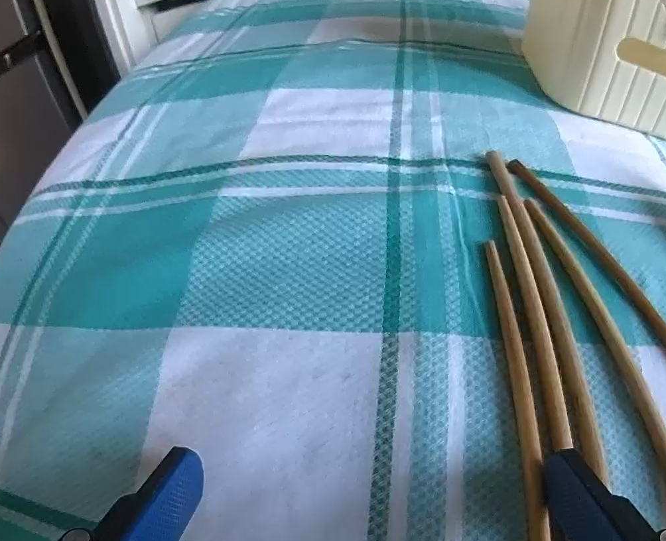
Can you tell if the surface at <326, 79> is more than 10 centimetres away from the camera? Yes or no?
yes

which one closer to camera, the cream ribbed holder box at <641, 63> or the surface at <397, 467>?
the surface at <397, 467>

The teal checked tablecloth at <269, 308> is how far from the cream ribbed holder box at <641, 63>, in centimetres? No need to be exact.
about 26 centimetres

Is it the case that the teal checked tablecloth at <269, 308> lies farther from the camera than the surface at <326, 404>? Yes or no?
yes

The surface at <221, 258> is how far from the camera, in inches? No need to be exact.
about 6 inches

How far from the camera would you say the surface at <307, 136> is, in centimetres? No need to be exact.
about 21 centimetres

